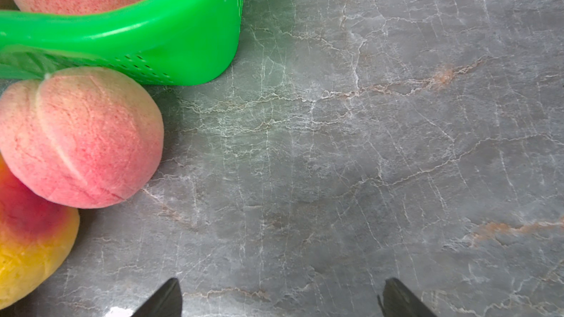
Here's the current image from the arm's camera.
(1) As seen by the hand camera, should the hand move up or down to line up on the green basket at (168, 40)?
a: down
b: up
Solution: b: up
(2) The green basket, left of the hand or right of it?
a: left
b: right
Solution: a: left
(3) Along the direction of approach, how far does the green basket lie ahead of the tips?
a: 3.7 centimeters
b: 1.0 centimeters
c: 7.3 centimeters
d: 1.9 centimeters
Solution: a: 3.7 centimeters
